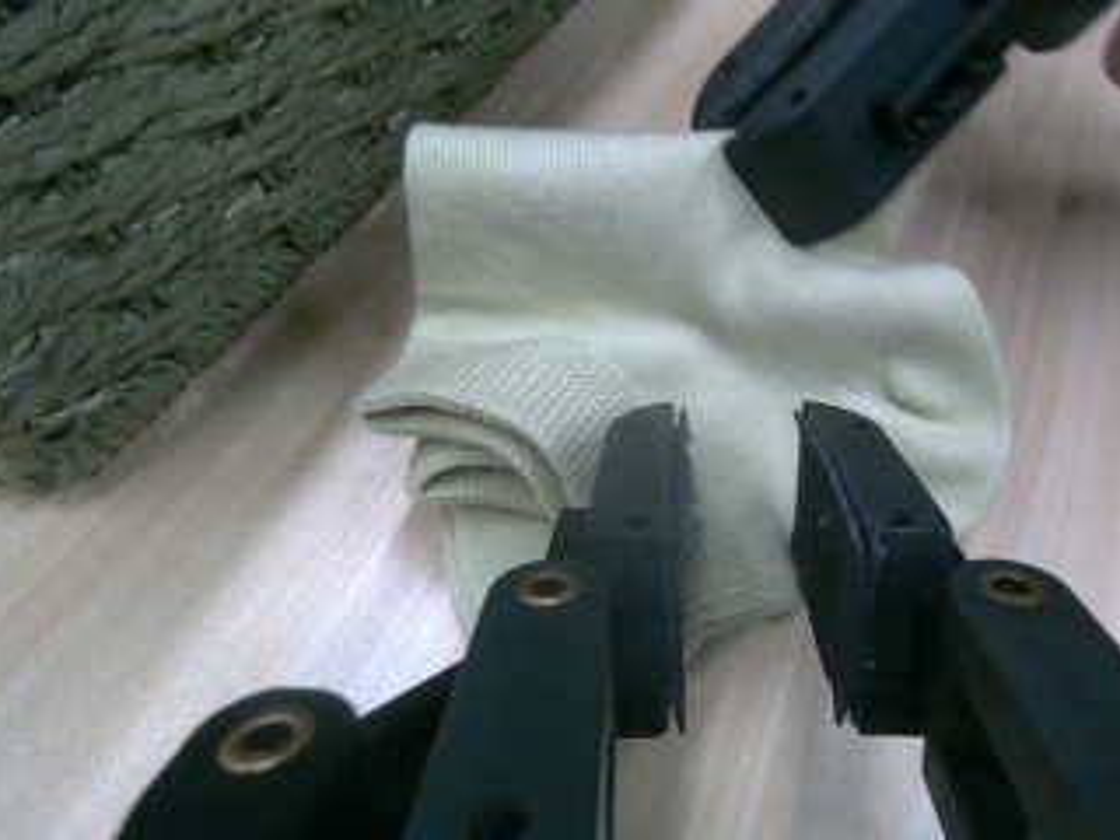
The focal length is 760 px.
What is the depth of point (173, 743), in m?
0.100
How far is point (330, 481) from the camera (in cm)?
12.5
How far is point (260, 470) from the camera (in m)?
0.123
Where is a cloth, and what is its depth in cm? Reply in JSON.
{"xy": [621, 292], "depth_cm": 9.7}
